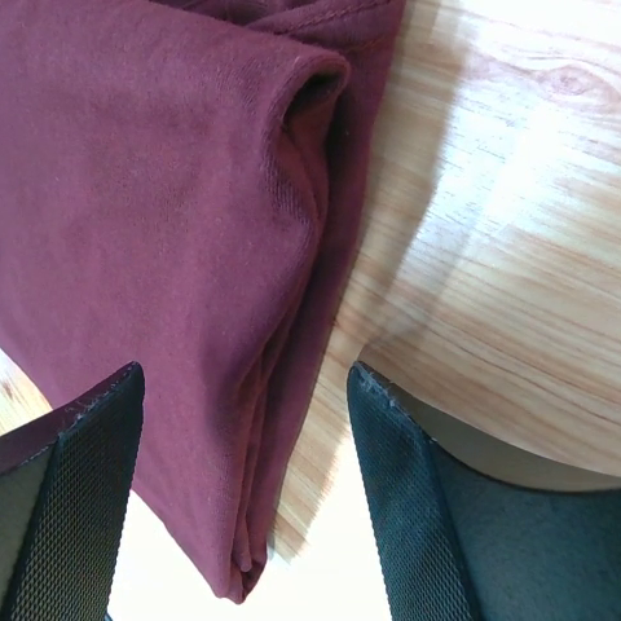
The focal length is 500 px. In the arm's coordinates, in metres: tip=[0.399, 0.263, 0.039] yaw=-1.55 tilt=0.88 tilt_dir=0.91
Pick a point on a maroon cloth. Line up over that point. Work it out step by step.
Maroon cloth: at (159, 162)
Going straight down, the gripper lands at: (246, 376)
Offset right in the picture ≈ -0.031 m
Offset up in the picture ≈ 0.061 m
Picture right, in the arm's axes = (cos(yaw), sin(yaw)) = (cos(-1.55), sin(-1.55)) = (0.021, -1.000)
Picture up, in the arm's axes = (-sin(yaw), cos(yaw)) = (1.000, 0.021)
Move = offset right × picture right + offset up × picture up = -0.031 × (0.021, -1.000) + 0.061 × (1.000, 0.021) = (0.060, 0.032) m
New position = tip + move = (0.399, 0.263) + (0.060, 0.032) = (0.459, 0.295) m
Distance to move = √(0.060² + 0.032²) = 0.068 m
Lined up before moving (within 0.02 m)? 0.068 ≥ 0.02, so no
